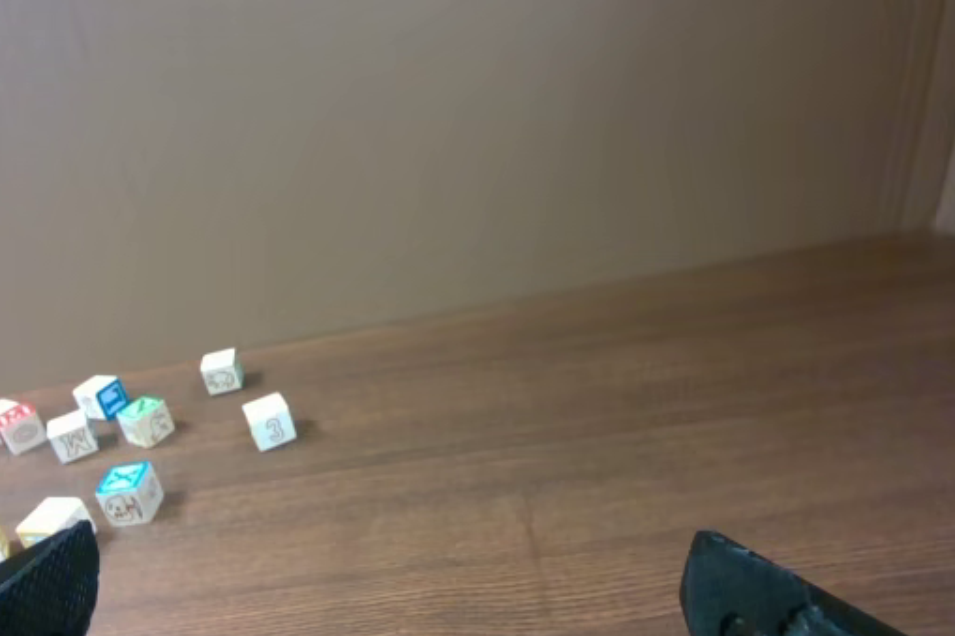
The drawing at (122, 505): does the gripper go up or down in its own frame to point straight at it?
Down
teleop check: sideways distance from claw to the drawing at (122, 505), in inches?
7.1 inches left
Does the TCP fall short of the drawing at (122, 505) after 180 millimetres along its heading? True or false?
True
